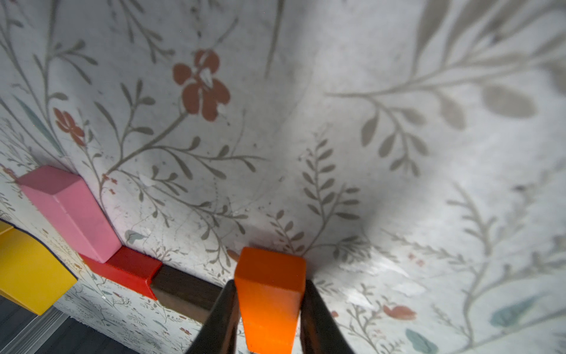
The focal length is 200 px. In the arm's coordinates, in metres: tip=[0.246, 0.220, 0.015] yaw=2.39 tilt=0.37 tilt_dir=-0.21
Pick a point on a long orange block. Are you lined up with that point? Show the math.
Long orange block: pixel (269, 275)
Where the gripper would land: (275, 286)
Error right in the image ≈ -0.002 m
Error up in the image ≈ 0.016 m
Image right, in the arm's axes = (cos(yaw), sin(yaw)) = (cos(2.39), sin(2.39)) = (-0.731, 0.683)
Image up, in the arm's axes = (-sin(yaw), cos(yaw)) = (-0.683, -0.731)
Move = error right * image right + error up * image up = -0.002 * (-0.731, 0.683) + 0.016 * (-0.683, -0.731) = (-0.009, -0.013) m
Target = tip + move = (0.246, 0.220) + (-0.009, -0.013) = (0.237, 0.207) m
Distance to move = sqrt((-0.009)^2 + (-0.013)^2) = 0.016 m
Lined up (within 0.02 m)? 0.016 < 0.02, so yes
